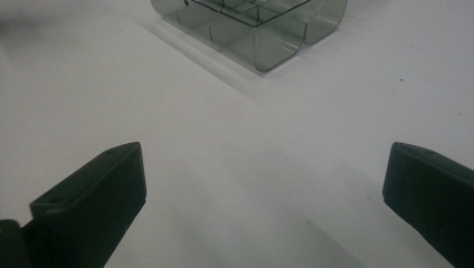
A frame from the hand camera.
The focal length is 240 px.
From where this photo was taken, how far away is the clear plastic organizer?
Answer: The z-distance from the camera to the clear plastic organizer is 177 mm.
